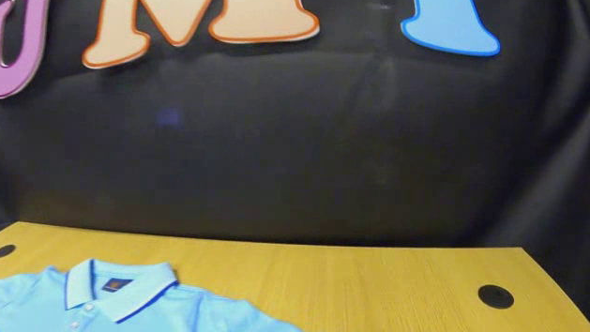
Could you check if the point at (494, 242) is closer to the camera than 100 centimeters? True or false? true
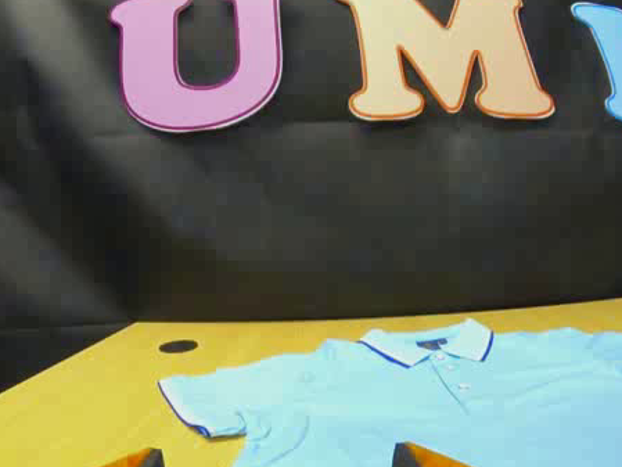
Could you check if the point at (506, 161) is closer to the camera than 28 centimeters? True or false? false
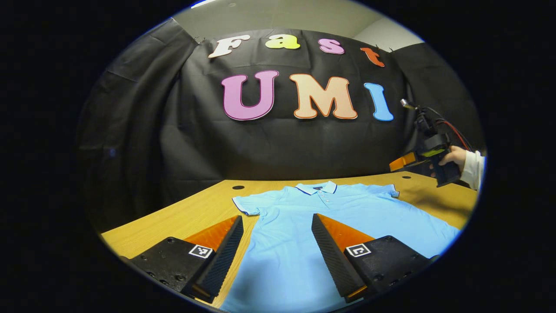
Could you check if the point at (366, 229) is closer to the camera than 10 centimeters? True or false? false
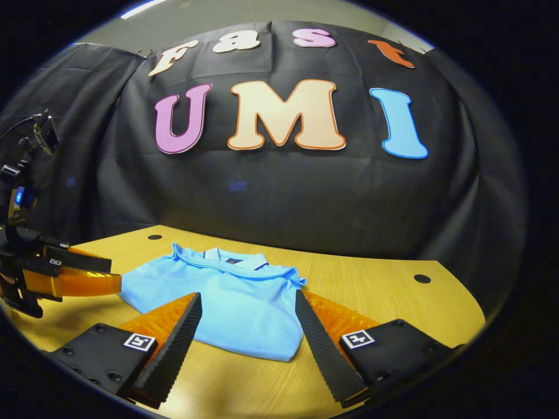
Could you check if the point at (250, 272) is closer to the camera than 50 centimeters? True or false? true
